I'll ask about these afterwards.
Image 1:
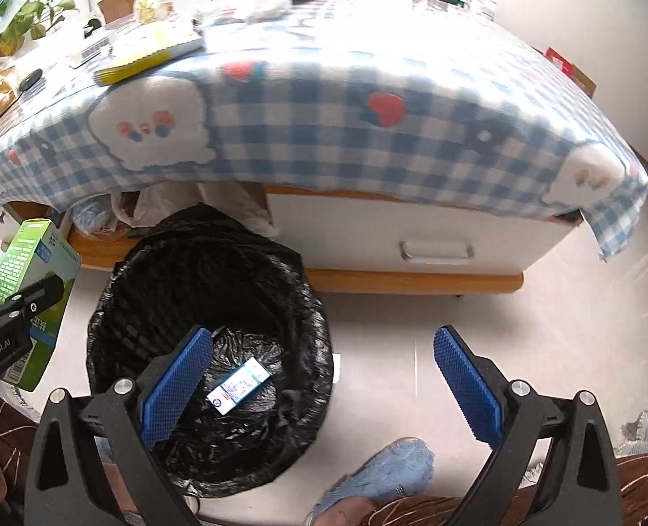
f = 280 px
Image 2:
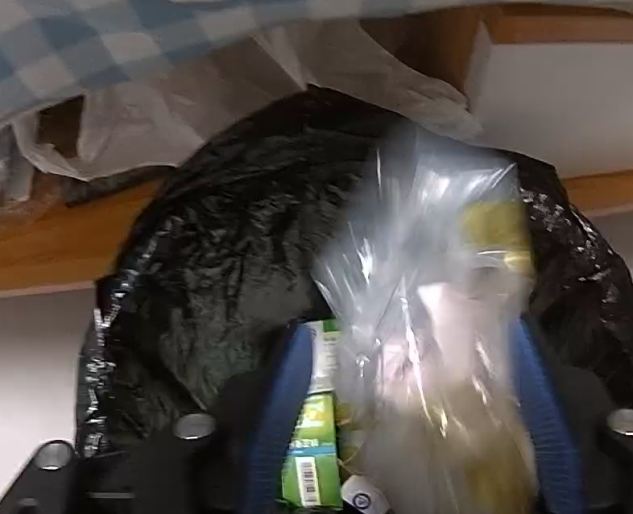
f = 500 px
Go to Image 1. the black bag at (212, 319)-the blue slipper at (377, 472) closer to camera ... blue slipper
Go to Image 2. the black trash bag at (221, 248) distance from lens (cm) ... 25.9
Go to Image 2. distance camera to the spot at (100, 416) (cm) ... 21.0
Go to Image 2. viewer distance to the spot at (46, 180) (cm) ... 34.3
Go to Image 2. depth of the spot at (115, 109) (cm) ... 29.2
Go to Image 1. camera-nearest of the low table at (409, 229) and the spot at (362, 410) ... low table at (409, 229)
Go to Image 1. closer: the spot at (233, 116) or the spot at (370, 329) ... spot at (233, 116)
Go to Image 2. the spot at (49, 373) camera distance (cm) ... 48.6
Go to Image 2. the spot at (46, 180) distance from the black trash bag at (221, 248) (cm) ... 19.0
